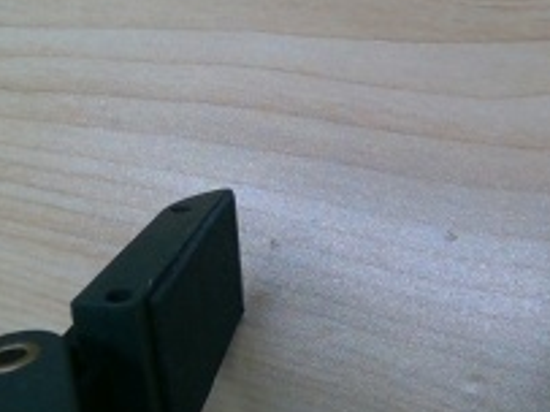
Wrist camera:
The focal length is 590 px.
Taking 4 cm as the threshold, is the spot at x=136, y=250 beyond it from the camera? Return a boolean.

True

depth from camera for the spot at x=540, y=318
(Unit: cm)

~9.7 cm.

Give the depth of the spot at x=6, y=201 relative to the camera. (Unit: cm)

~12.6 cm.

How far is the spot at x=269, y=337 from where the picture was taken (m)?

~0.104 m.

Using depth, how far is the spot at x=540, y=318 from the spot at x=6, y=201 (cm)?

~10.4 cm.

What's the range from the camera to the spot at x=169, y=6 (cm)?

~14.8 cm.

